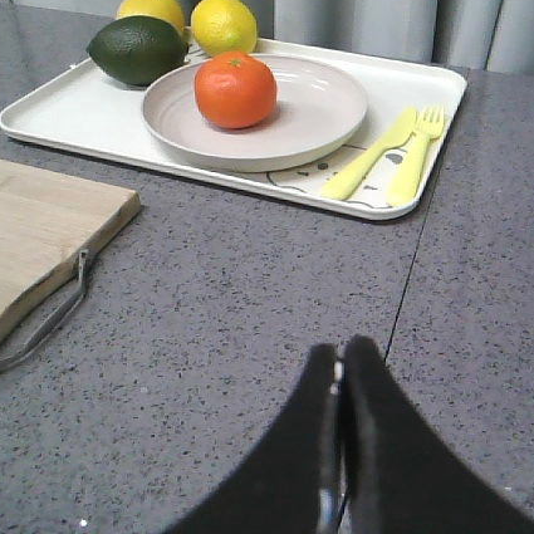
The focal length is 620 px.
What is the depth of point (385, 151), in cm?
53.0
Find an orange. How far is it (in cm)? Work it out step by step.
Pixel: (234, 84)
Opposite edges: (194, 90), (275, 90)
Apparent span = 275 - 194 = 81 px
Physical span ≈ 6.9 cm
Depth = focal length × physical span / apparent span = 620 × 6.9 / 81 = 52.8 cm
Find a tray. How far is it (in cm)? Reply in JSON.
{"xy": [83, 113], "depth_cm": 57.2}
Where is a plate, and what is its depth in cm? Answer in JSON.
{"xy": [321, 109], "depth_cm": 59.2}
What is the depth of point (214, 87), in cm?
51.9
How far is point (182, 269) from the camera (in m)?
0.412
